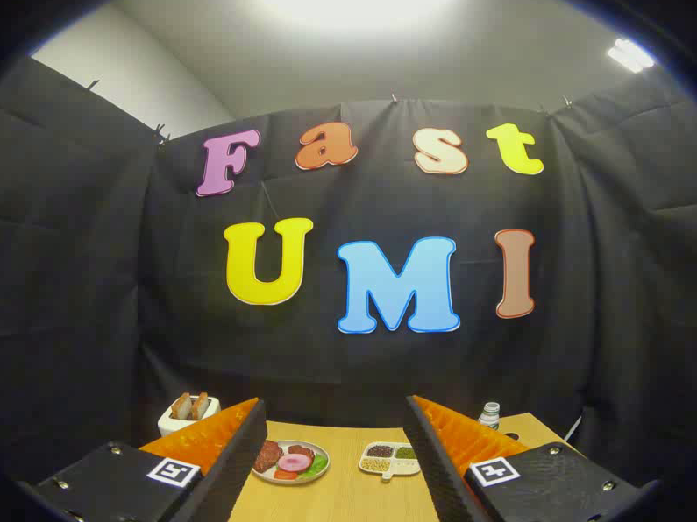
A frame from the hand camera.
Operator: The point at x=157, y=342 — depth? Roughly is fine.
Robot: 87 cm.
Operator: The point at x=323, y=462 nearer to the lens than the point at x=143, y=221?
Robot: Yes.
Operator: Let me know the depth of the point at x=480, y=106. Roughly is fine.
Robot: 87 cm.
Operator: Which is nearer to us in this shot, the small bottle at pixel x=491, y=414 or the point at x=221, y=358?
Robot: The small bottle at pixel x=491, y=414.
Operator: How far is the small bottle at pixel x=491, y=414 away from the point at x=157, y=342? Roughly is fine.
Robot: 112 cm.
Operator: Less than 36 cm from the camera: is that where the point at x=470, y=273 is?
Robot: No.
